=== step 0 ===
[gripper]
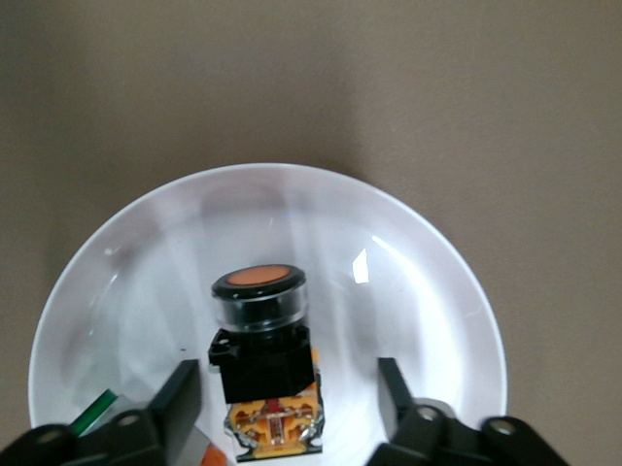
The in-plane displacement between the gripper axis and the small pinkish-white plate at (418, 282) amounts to 5.3 centimeters right and 4.2 centimeters up.
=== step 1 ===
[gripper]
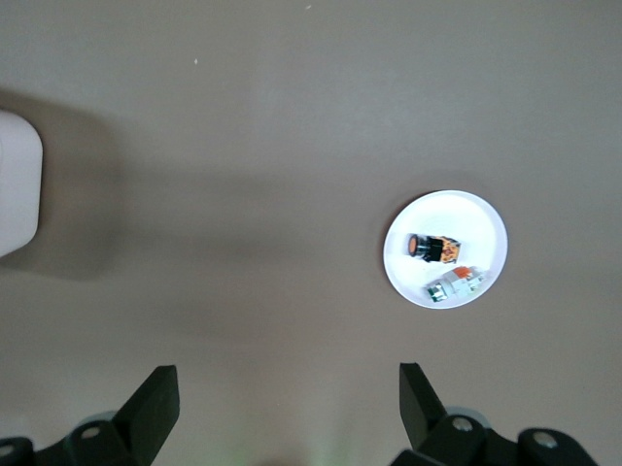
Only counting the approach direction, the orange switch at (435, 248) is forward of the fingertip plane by 38.1 centimeters.
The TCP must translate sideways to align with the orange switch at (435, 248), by 19.1 centimeters right.
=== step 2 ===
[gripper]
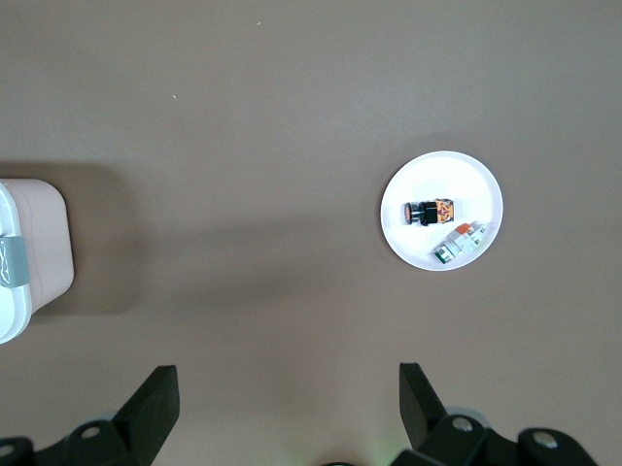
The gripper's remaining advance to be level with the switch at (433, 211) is 40.1 centimeters.
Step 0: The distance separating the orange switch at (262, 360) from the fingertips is 4.2 centimeters.
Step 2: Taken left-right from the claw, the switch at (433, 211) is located 19.2 centimeters right.
